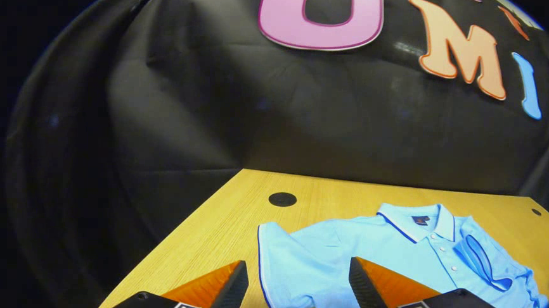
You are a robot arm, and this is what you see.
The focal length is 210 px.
(1) depth from camera for the surface at [342, 181]
(in mm)
Solution: 460 millimetres
(2) how about the black-draped back wall at [275, 110], is it farther than 1000 millimetres from the camera
Answer yes or no.
Solution: no
(3) So which is further, the light blue polo shirt at [338, 248] or the surface at [271, 159]?
Solution: the surface at [271, 159]
(4) Between the surface at [383, 284] and the light blue polo shirt at [338, 248], how far is it (mm)?
Solution: 162 millimetres
(5) Find which of the surface at [383, 284] and the surface at [325, 160] lies farther from the camera.
Solution: the surface at [325, 160]
(6) What's the distance to the surface at [305, 83] from the camera position (mm)?
Solution: 413 millimetres
(7) How much distance separates the camera from the surface at [372, 246] (mm)?
Solution: 229 millimetres
